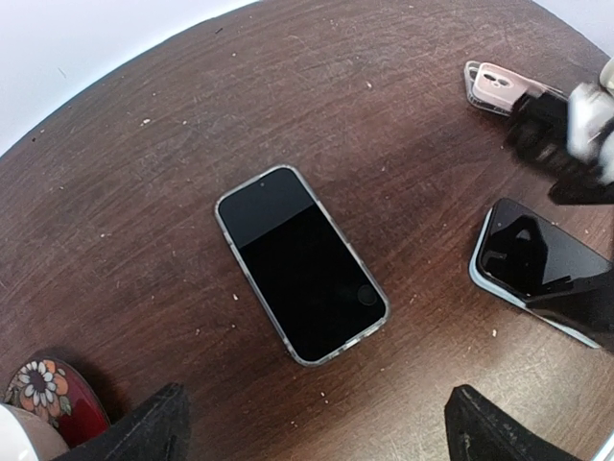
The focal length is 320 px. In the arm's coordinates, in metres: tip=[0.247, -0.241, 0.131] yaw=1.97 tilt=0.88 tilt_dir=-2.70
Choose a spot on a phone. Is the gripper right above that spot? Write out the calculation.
Phone: at (322, 300)
Where the gripper would land: (327, 396)
Offset right in the picture: about -0.002 m
Offset up in the picture: about 0.066 m
Picture right, in the arm's axes = (cos(yaw), sin(yaw)) = (cos(1.97), sin(1.97)) = (-0.389, 0.921)
Picture up, in the arm's axes = (-sin(yaw), cos(yaw)) = (-0.921, -0.389)
Move = offset right * picture right + offset up * picture up = -0.002 * (-0.389, 0.921) + 0.066 * (-0.921, -0.389) = (-0.060, -0.028) m
Goal = tip + move = (0.247, -0.241) + (-0.060, -0.028) = (0.187, -0.269) m
Length of the move = sqrt((-0.060)^2 + (-0.028)^2) = 0.066 m
Lined up (within 0.02 m)? 0.066 >= 0.02, so no
